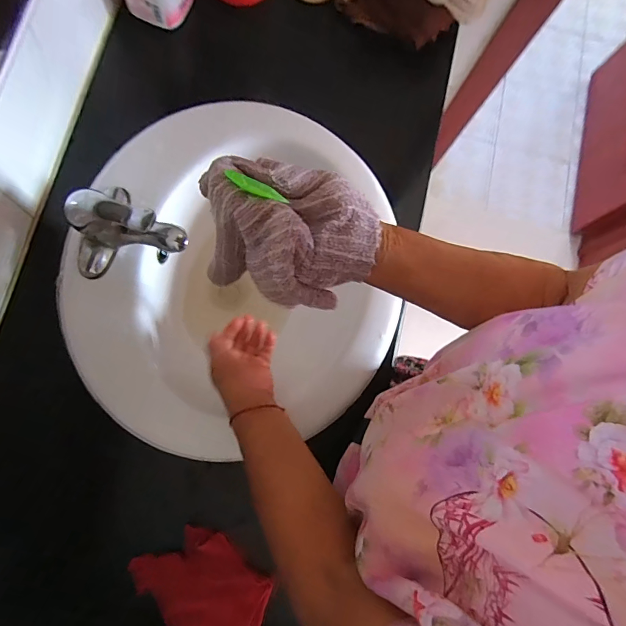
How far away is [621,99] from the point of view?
1.543m

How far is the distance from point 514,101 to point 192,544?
2.003m

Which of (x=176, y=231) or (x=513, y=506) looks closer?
(x=513, y=506)

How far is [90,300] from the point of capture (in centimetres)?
49.2

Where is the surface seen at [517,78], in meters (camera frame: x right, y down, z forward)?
(0.873, -1.001, 1.820)

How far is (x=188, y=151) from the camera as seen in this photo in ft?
1.828

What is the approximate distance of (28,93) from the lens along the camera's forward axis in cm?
48.3

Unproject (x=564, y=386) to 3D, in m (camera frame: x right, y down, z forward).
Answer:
(0.139, 0.042, 0.224)

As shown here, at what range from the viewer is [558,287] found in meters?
0.363

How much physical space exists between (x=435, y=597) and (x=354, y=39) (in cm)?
81.8

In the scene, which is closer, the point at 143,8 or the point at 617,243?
the point at 143,8

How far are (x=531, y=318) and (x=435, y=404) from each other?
0.298 feet

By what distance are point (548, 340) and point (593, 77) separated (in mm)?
2043

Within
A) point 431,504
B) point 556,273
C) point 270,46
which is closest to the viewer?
point 431,504

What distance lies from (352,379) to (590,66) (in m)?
2.033

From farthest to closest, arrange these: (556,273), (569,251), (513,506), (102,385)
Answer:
(569,251) > (102,385) > (556,273) > (513,506)

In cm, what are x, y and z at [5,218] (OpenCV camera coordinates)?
(-37.8, -11.5, 46.4)

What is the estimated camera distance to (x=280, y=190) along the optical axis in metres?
0.339

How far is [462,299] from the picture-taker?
0.367 m

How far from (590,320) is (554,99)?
6.329 ft

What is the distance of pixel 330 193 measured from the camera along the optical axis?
343 mm

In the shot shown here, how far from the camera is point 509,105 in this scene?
5.713ft

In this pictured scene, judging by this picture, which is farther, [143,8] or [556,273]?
[143,8]
